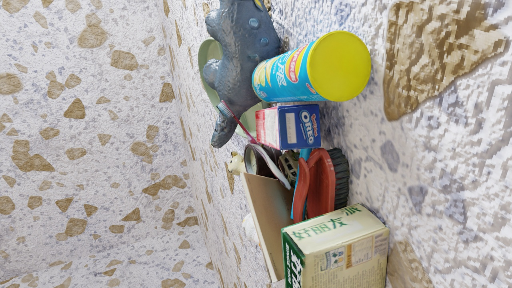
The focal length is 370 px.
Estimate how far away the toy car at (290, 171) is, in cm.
61.5
